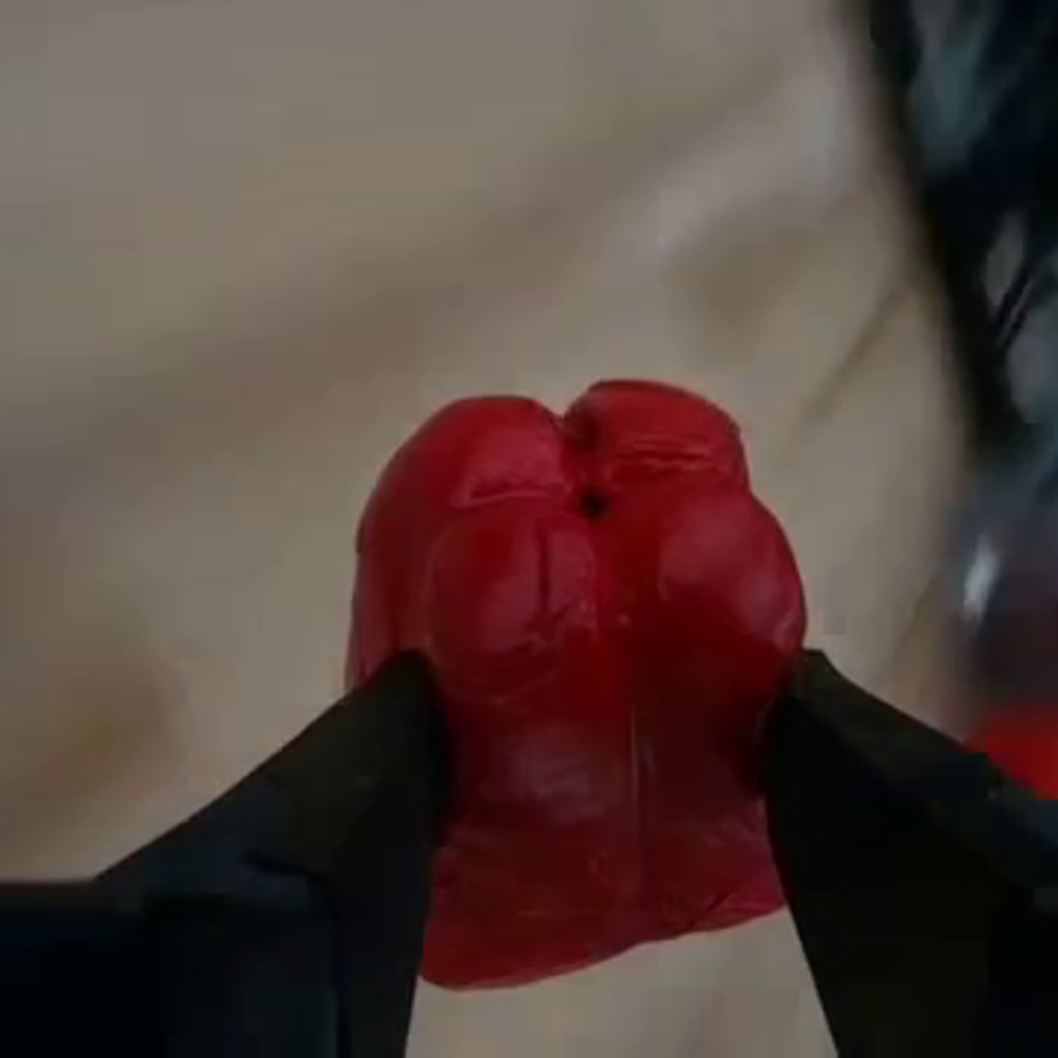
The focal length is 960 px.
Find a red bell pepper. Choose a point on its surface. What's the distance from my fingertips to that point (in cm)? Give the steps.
Where the fingertips would meet: pixel (613, 704), depth ≈ 11.0 cm
Red bell pepper: pixel (580, 571), depth ≈ 9.3 cm
Ahead = object depth - fingertip depth = 9.3 - 11.0 = -1.7 cm
Right of the fingertips ≈ -0.5 cm
Down from the fingertips ≈ -1.6 cm
Straight-line distance = sqrt(ahead^2 + right^2 + down^2) = sqrt((-1.7)^2 + (-0.5)^2 + (-1.6)^2) = 2.4 cm
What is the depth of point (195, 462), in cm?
19.6
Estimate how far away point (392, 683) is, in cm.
9.5
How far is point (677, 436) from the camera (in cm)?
10.7
